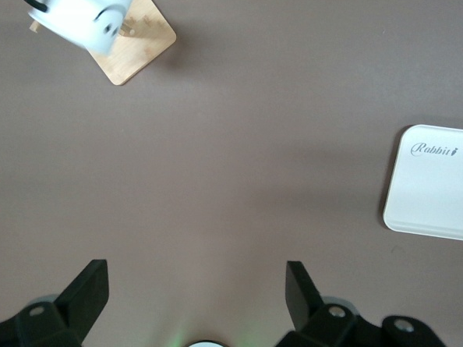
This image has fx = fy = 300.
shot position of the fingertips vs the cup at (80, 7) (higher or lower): lower
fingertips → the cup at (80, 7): 30.0 cm
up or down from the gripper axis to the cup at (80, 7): up
